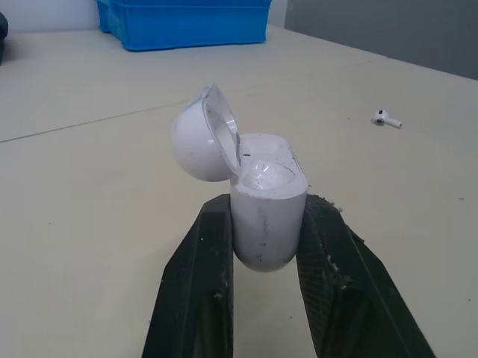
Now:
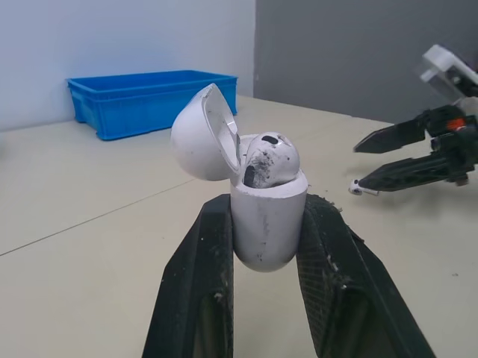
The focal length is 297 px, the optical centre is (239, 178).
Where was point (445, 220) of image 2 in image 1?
[464, 159]
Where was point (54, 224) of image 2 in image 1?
[82, 119]
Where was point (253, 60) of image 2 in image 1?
out of view
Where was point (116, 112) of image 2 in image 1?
[142, 22]
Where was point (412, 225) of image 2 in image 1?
[430, 159]
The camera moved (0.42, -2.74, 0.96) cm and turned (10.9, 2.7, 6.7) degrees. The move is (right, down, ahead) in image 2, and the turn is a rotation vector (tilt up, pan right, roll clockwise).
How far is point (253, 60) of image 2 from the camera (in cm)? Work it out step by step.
Match in image 1: out of view, so can't triangulate
Estimated depth ≈ 97.0 cm
